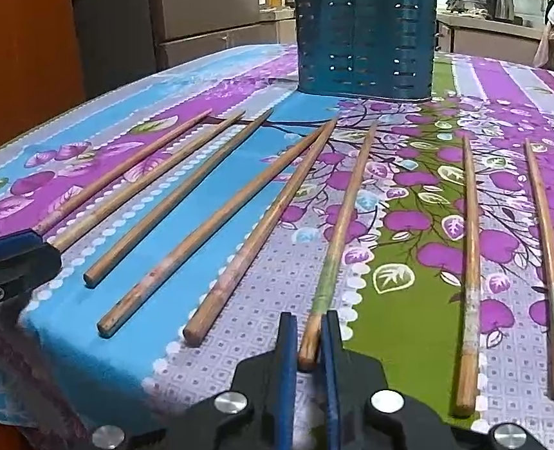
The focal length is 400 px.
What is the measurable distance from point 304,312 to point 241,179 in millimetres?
120

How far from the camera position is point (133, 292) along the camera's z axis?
0.15 m

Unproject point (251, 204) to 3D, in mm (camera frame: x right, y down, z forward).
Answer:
(-14, -11, 213)

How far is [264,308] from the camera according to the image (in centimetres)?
14.6

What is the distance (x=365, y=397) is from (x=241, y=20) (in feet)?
4.52

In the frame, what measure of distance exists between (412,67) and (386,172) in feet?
0.58

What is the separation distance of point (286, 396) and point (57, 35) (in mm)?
1116

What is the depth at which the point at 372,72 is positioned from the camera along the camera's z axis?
36.5cm

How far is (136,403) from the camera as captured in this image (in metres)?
0.12

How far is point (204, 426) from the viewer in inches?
2.80

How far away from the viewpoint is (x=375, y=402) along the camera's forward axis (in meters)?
0.08

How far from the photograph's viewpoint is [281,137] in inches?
11.76

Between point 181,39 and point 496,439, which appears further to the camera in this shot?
point 181,39

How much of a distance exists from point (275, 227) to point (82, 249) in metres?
0.10

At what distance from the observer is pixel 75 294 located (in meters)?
0.16

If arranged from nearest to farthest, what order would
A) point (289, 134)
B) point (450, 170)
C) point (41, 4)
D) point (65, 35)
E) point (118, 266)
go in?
point (118, 266)
point (450, 170)
point (289, 134)
point (41, 4)
point (65, 35)

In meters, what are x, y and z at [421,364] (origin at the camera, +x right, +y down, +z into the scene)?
(0.047, 0.045, 0.117)

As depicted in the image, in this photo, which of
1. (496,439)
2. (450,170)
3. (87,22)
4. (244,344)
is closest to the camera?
(496,439)

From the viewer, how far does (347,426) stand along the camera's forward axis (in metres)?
0.07

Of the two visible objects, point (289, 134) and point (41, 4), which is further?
point (41, 4)

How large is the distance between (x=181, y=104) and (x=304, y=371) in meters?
0.37

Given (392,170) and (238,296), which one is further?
(392,170)

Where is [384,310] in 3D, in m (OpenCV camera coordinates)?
(0.039, 0.031, 0.139)
